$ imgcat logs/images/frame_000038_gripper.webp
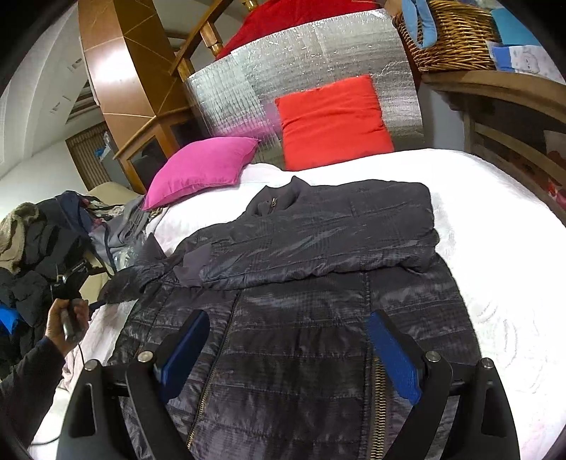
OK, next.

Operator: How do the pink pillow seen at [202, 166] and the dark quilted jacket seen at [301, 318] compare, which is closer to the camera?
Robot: The dark quilted jacket, I think.
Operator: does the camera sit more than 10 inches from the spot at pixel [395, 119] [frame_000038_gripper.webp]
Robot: Yes
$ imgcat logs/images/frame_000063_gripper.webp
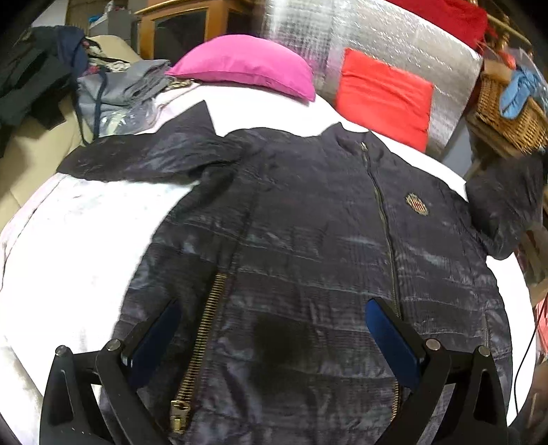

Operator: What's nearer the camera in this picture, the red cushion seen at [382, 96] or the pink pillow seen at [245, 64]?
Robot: The closer one is the pink pillow.
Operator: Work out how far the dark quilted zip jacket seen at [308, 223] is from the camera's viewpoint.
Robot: It's 9.3 inches away.
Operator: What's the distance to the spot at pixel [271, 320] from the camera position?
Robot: Somewhere near 6.2 inches.
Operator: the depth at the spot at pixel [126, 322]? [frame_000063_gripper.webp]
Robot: That's 5.0 inches.
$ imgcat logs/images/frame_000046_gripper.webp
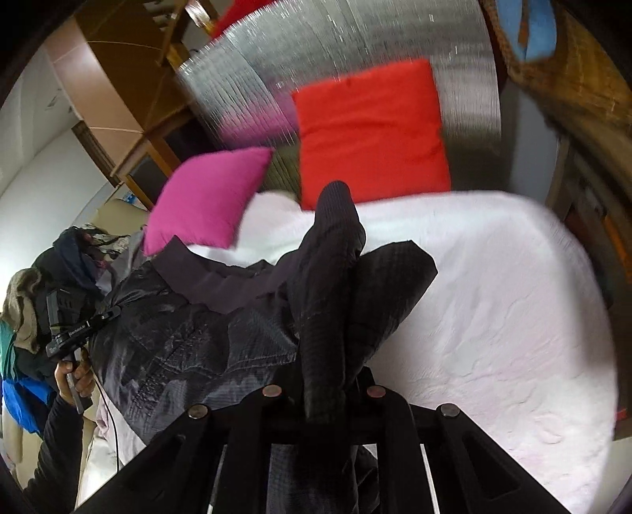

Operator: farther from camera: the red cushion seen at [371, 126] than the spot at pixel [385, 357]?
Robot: Yes
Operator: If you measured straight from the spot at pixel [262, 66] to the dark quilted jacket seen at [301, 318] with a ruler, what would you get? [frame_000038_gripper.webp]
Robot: Best guess: 37.0 inches.
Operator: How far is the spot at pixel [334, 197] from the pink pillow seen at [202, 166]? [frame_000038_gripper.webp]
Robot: My estimate is 17.3 inches.
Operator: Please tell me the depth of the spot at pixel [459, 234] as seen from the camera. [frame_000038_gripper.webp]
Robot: Roughly 9.2 inches from the viewpoint.
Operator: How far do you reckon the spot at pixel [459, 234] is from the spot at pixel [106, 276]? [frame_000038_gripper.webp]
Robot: Around 38.3 inches, point to point.
